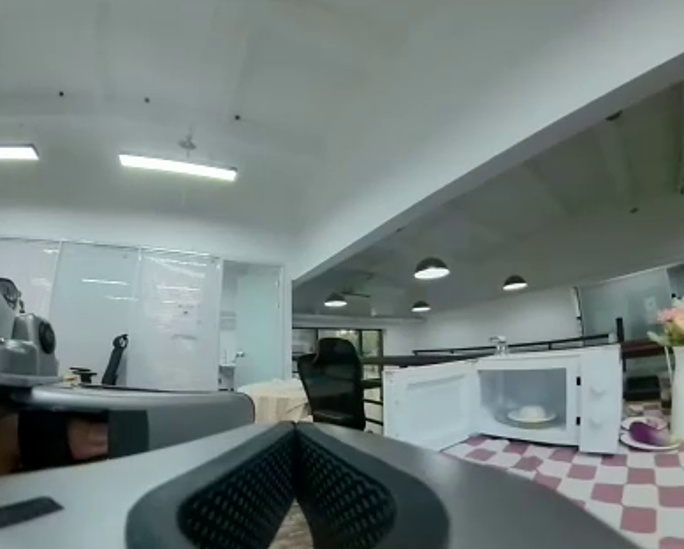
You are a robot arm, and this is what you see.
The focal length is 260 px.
Depth of the plate at (531, 416) from the viewer?
=> 2.2 ft
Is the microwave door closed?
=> No, the microwave door is open.
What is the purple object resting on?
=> The purple object is on a plate on the checkered tablecloth.
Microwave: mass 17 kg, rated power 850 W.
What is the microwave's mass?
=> 17 kg
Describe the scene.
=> A gripper is in the foreground of a bright indoor room with white walls and ceiling lights. On the right, a white microwave stands on a pink and white checkered tablecloth, near a plate and a vase of flowers. A black office chair and glass panels are visible further back.
Pixel (414, 386) and pixel (273, 331): how much farther off is the second one?
=> 10.0 ft
Next, the distance between pixel (83, 361) and the plate at (531, 416).
=> 12.9 ft
